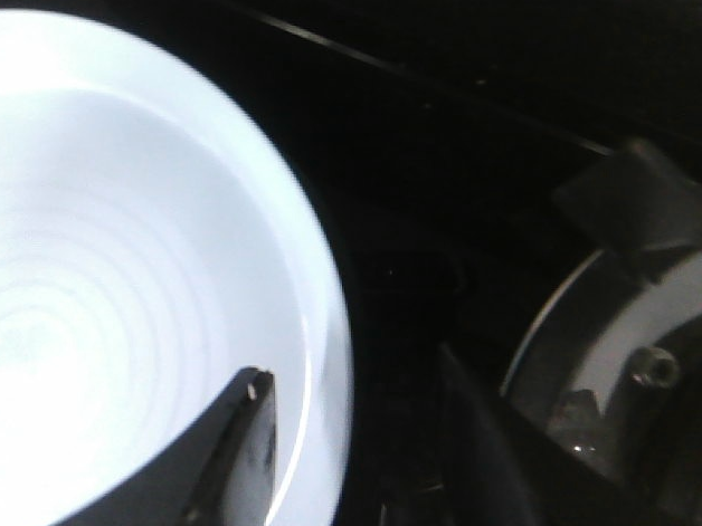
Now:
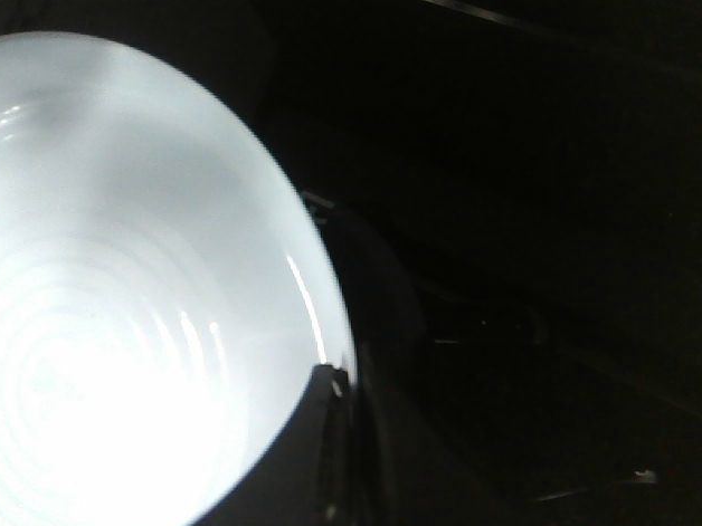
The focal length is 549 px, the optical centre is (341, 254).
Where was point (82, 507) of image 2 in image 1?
out of view
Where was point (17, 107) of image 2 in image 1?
out of view
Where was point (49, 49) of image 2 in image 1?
out of view
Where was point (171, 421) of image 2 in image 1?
out of view
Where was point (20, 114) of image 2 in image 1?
out of view
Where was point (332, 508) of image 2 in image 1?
on the gripper
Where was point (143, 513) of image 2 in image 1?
out of view
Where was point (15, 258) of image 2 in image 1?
out of view
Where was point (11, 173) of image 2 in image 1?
out of view
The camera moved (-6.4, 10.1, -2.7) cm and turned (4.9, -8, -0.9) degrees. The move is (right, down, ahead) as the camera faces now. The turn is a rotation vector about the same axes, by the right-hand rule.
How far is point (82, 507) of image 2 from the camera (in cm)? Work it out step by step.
Match in image 1: out of view, so can't triangulate
Depth by eye ≈ 14.5 cm
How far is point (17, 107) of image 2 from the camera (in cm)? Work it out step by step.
Match in image 1: out of view, so can't triangulate
Depth by eye ≈ 14.3 cm
